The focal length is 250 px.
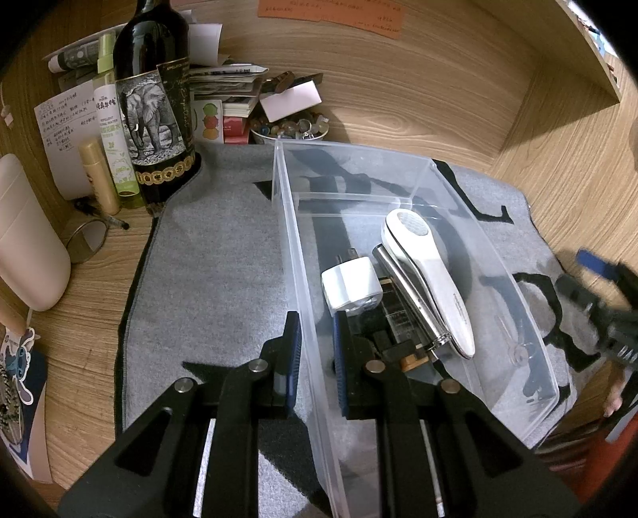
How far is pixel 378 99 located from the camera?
1.092 feet

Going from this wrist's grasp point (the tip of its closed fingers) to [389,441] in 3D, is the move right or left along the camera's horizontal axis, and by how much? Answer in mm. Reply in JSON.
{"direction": "right", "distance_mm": 18}

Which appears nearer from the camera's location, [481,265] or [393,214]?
[481,265]

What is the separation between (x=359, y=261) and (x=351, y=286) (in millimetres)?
19

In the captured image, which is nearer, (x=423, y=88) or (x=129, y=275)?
(x=129, y=275)

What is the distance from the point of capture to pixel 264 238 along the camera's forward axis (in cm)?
21.8

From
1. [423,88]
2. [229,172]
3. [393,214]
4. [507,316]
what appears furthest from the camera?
[423,88]

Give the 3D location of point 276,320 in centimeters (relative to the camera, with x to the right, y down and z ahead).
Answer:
(-3.2, 4.6, 17.4)

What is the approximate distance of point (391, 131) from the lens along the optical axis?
0.38 metres

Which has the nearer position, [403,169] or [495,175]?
[403,169]

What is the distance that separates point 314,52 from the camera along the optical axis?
262 millimetres

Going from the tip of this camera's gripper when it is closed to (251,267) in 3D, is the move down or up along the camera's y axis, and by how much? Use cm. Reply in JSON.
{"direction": "up", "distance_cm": 2.6}

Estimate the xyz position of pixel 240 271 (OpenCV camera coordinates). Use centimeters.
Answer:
(-6.4, 1.1, 19.4)

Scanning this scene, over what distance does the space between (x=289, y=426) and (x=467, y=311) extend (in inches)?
6.70

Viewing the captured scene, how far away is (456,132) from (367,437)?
51.0 cm

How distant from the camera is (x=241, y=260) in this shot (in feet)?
0.66

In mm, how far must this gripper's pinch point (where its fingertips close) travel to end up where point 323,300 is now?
60

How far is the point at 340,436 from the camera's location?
0.419 feet

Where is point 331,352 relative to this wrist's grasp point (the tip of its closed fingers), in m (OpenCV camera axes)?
(0.009, 0.032, 0.034)

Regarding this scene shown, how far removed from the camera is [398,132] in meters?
0.39

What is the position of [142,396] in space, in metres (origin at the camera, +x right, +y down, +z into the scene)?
(-0.124, 0.097, 0.117)

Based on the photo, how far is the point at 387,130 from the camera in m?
0.38

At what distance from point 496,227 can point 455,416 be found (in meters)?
0.37

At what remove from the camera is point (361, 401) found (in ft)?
0.21

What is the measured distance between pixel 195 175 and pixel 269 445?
0.24m

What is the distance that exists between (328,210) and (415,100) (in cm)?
28.2

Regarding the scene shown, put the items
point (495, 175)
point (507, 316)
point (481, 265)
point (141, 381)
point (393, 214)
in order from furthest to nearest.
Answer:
point (495, 175), point (393, 214), point (481, 265), point (507, 316), point (141, 381)
